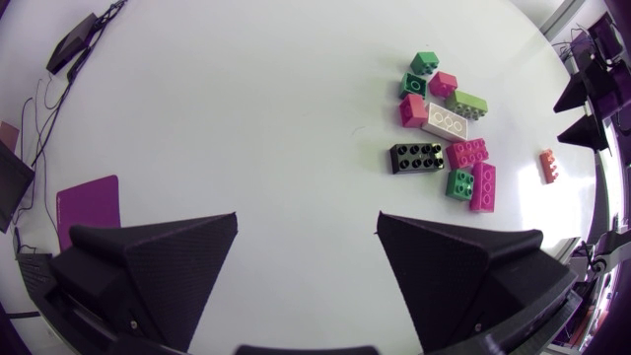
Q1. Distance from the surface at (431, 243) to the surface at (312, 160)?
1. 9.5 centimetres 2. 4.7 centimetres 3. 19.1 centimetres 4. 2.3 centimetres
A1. 3

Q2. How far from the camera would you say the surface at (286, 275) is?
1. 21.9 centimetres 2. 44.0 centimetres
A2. 1

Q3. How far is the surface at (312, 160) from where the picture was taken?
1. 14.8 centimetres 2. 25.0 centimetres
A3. 2

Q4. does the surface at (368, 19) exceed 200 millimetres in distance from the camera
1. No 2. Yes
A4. 2

